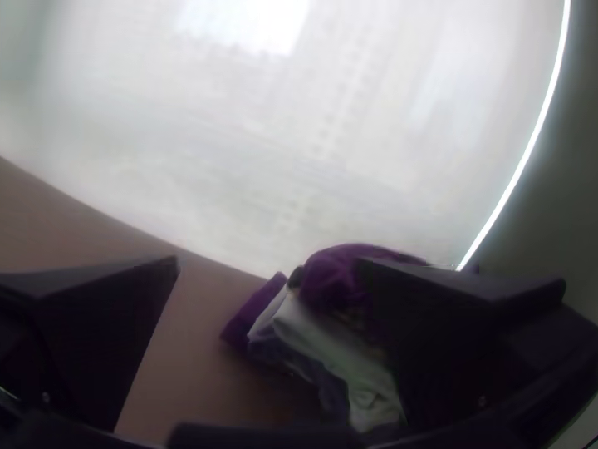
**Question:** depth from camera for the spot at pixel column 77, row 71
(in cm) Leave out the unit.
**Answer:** 53.4

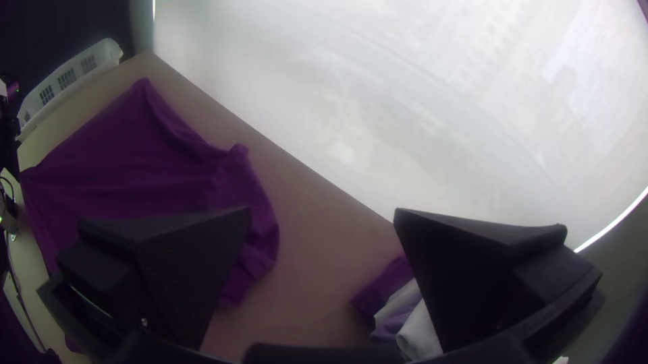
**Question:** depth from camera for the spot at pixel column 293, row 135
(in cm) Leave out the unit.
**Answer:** 74.5

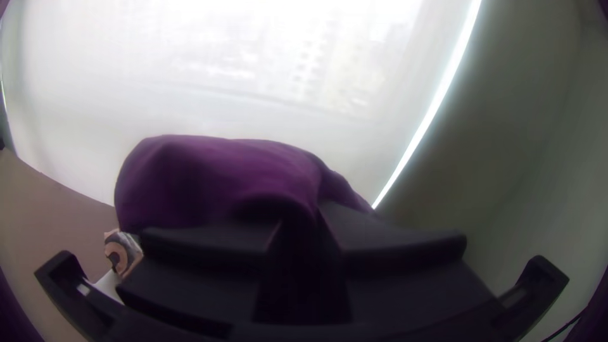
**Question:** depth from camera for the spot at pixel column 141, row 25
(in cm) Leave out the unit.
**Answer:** 36.3

